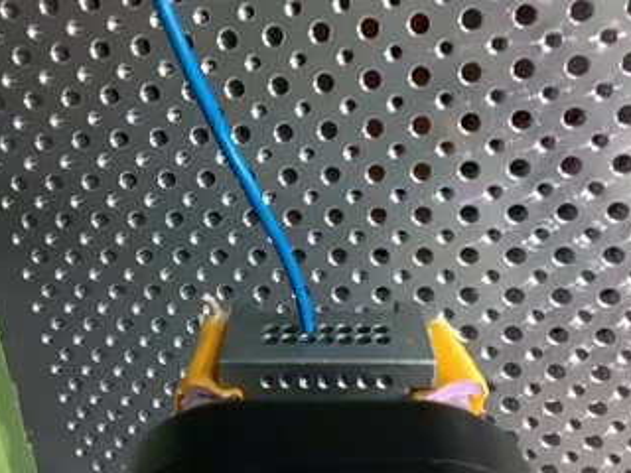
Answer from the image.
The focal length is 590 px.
Prompt: Of the point at [543, 73] and the point at [97, 133], which is a longer way from the camera?
Options: the point at [543, 73] | the point at [97, 133]
Response: the point at [97, 133]

Prompt: I'd like the distance from the camera to the point at [162, 138].
Options: 6 inches | 37 inches | 20 inches | 11 inches
Response: 11 inches

Prompt: Say the depth of the point at [210, 67].
Options: 7 inches | 10 inches | 23 inches | 16 inches
Response: 10 inches

Prompt: Distance, the point at [302, 164] to the point at [513, 406]? Measure in inches. Roughly is fine.
Response: 6 inches

Prompt: What's the depth of the point at [261, 282] in this frame?
Options: 8 inches | 18 inches | 12 inches
Response: 12 inches

